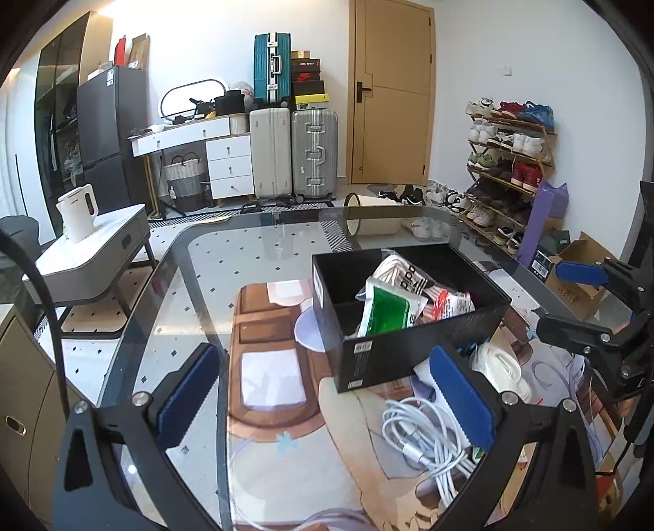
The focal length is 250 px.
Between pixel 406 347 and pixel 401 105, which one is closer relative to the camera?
pixel 406 347

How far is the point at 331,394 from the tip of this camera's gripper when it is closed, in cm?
10.4

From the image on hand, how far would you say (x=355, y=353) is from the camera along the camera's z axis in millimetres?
174

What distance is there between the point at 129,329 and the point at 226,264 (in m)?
0.191

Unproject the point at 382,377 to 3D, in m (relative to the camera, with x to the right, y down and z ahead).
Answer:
(0.050, 0.093, 0.204)

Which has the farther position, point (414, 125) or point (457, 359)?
point (414, 125)

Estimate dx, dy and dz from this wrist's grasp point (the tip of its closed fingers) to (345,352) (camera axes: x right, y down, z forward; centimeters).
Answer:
(1.4, 2.3, 4.0)

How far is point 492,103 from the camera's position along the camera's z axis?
3.829 feet

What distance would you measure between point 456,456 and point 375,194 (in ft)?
7.276

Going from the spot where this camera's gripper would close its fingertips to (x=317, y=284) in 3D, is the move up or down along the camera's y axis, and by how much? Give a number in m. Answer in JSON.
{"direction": "up", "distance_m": 0.023}

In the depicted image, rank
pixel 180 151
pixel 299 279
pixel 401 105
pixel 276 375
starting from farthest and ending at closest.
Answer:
pixel 401 105 → pixel 180 151 → pixel 299 279 → pixel 276 375

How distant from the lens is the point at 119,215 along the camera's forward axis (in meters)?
0.905

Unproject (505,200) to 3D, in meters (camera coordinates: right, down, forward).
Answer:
(1.236, -0.488, 1.358)

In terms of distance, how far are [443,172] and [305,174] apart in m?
1.459

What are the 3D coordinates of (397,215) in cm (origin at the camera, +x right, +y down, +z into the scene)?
(18.6, -14.6, 61.8)

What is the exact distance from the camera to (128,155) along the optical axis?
139.1 cm

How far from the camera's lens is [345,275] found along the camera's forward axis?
27.4 cm

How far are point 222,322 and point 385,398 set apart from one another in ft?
0.658

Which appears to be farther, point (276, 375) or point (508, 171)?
point (508, 171)

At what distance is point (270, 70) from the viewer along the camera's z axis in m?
1.342

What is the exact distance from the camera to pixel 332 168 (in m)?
1.818

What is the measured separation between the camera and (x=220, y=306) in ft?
0.994

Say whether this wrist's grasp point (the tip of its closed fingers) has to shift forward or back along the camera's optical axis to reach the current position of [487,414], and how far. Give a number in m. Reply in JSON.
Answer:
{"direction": "back", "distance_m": 0.076}

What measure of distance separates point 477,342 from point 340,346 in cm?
15.6

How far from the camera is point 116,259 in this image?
29.32 inches

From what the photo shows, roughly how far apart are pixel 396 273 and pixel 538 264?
140.0 centimetres

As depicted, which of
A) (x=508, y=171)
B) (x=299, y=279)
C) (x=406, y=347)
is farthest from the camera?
(x=508, y=171)
